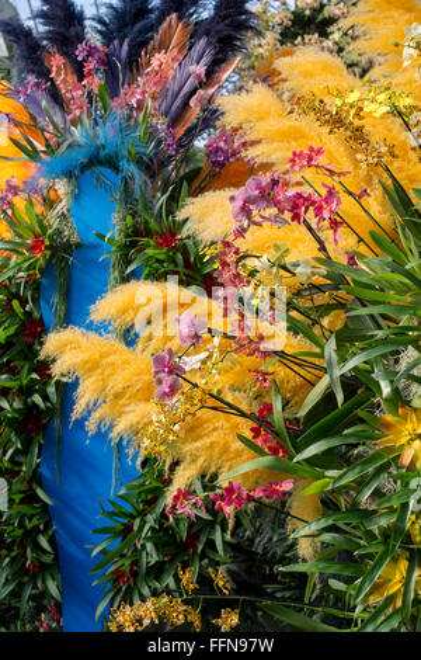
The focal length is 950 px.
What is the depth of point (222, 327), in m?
2.045
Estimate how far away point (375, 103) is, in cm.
192.8
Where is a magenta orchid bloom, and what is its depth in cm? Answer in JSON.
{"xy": [166, 375], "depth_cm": 197.2}
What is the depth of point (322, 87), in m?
2.178
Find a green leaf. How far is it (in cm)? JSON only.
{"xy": [272, 466], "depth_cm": 185.0}
